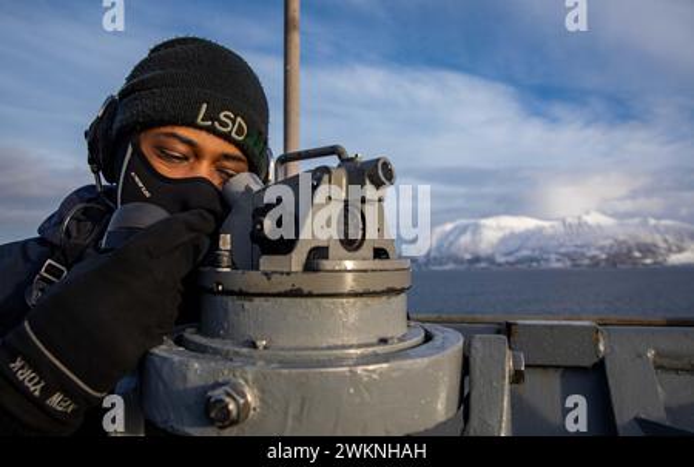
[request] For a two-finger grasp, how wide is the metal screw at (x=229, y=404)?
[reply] 39 mm
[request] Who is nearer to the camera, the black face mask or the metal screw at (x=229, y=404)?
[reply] the metal screw
